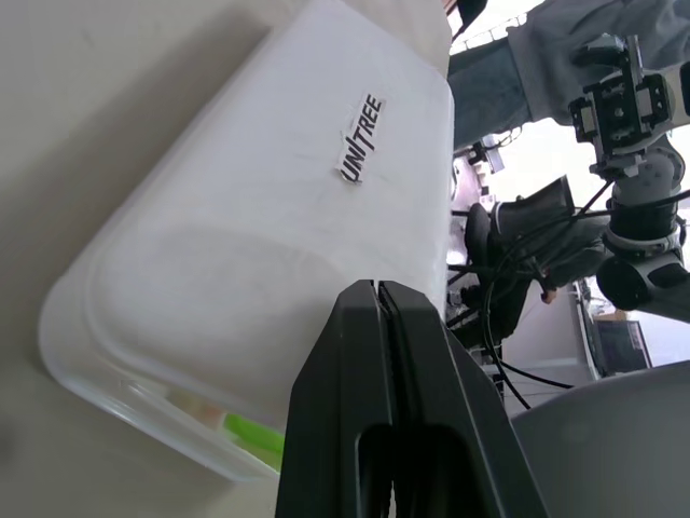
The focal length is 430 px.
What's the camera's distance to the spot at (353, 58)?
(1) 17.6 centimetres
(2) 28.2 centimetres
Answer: (1) 17.6 centimetres
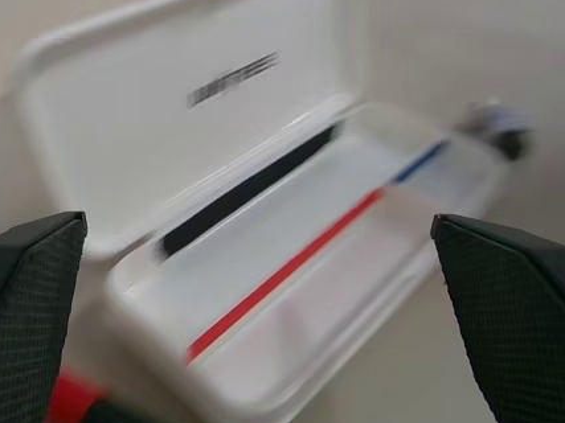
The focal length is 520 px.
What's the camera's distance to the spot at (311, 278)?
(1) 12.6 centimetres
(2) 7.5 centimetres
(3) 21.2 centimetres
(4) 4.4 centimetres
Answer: (3) 21.2 centimetres
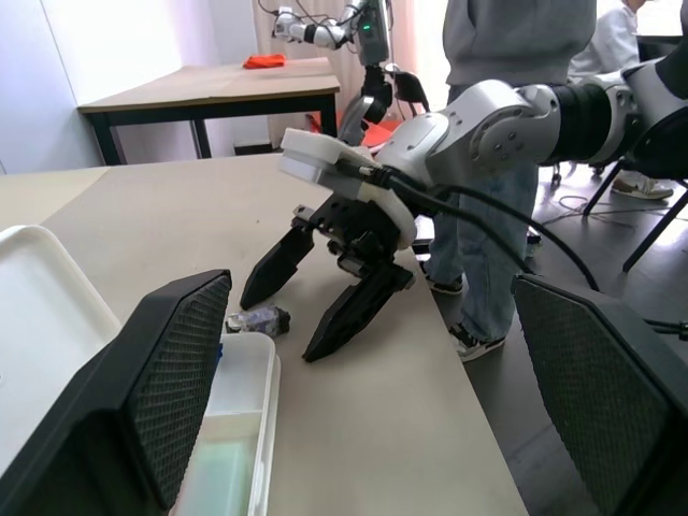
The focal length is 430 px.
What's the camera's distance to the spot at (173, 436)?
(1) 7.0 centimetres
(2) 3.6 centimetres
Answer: (1) 7.0 centimetres
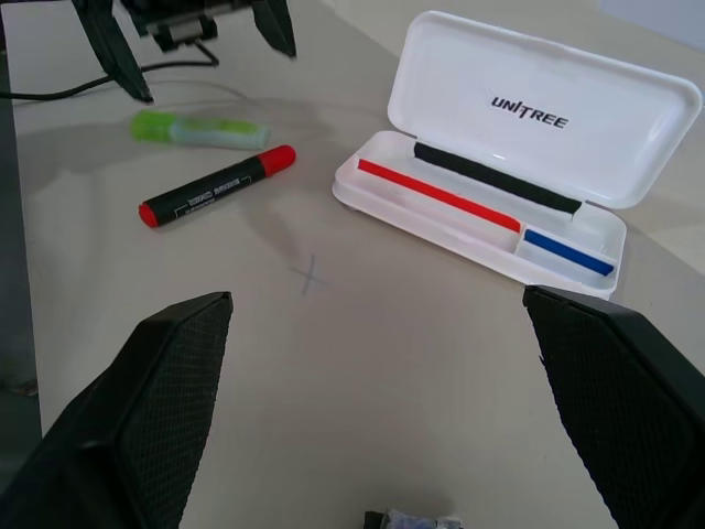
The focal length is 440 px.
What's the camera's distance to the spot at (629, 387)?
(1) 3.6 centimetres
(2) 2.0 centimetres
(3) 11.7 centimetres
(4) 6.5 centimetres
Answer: (4) 6.5 centimetres
